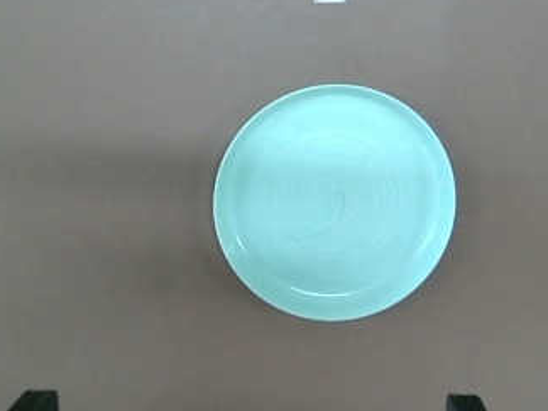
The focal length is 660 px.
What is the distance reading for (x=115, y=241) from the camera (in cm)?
51.7

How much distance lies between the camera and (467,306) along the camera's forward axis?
536 millimetres

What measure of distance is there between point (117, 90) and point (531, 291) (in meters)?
0.366

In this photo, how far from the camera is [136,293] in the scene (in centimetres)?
52.8

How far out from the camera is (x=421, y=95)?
494mm

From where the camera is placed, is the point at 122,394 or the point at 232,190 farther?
the point at 122,394

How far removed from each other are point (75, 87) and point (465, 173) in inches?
12.05

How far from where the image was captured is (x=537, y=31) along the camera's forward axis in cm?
48.3

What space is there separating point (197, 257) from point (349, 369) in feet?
0.512

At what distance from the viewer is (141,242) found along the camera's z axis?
51.8cm

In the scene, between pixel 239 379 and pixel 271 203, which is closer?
pixel 271 203

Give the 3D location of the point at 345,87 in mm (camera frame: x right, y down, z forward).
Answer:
(53, -88, 479)

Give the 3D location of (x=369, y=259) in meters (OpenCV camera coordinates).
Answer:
(0.076, 0.042, 0.522)

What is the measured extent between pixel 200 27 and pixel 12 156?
172 mm

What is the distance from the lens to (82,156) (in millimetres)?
501

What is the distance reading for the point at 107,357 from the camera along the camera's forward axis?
1.772 ft

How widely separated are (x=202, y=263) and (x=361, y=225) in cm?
12.8

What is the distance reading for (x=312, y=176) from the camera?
0.506m

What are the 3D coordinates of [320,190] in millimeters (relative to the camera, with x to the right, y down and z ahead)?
(36, -12, 509)

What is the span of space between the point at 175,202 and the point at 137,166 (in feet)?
0.129
